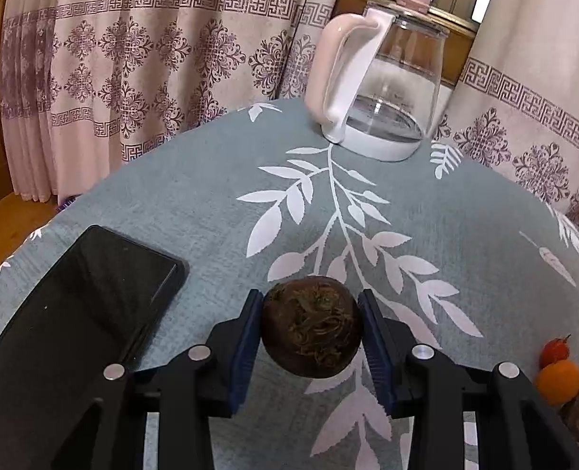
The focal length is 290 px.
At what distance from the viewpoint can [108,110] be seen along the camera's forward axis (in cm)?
69.9

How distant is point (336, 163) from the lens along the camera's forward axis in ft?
0.985

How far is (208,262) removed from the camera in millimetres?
174

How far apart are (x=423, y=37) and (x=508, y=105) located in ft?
0.912

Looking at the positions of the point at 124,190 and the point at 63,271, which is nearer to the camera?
the point at 63,271

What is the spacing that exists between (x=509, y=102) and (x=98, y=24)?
1036mm

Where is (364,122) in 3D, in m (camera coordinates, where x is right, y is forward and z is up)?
(0.090, 0.329, 0.137)

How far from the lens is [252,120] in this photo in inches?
12.73

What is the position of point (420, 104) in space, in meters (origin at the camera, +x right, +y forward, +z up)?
(0.169, 0.328, 0.170)

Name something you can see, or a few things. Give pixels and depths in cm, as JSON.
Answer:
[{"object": "pink handle", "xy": [320, 76], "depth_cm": 26.5}, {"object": "black phone", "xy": [69, 332], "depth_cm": 11.0}, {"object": "round dark brown fruit", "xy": [312, 326], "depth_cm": 10.4}]

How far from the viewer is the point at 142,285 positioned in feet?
0.469

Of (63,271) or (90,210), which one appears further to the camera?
(90,210)

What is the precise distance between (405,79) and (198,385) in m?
0.363

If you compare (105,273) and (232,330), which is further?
(105,273)

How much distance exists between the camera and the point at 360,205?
0.251 metres

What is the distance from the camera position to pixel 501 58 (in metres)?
0.322

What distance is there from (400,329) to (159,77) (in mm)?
738

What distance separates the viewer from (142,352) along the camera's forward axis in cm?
12.4
